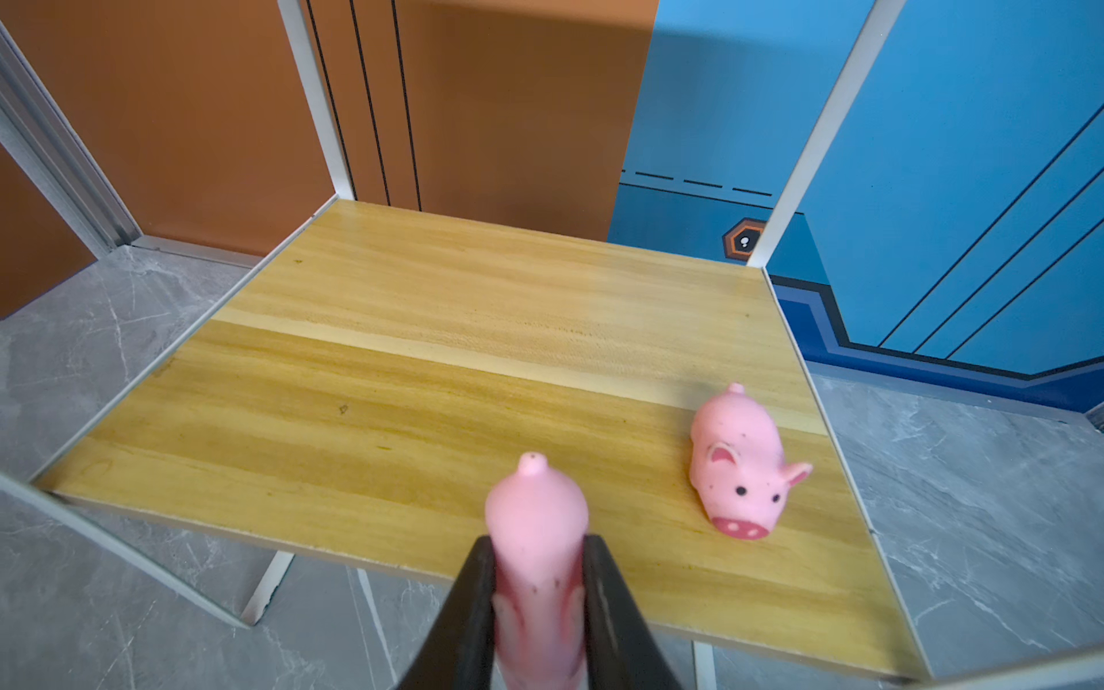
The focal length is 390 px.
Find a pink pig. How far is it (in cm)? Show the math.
Position in the image: (742, 475)
Endpoints: (701, 498), (778, 434)
Size in pixels = √((778 - 701)² + (498 - 434)²) = 100 px
Real size ≈ 3.4 cm
Depth = focal length × real size / size in pixels = 390 × 3.4 / 100 = 13.3 cm
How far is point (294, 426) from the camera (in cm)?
15.1
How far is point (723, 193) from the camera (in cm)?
35.8
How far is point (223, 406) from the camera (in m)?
0.15
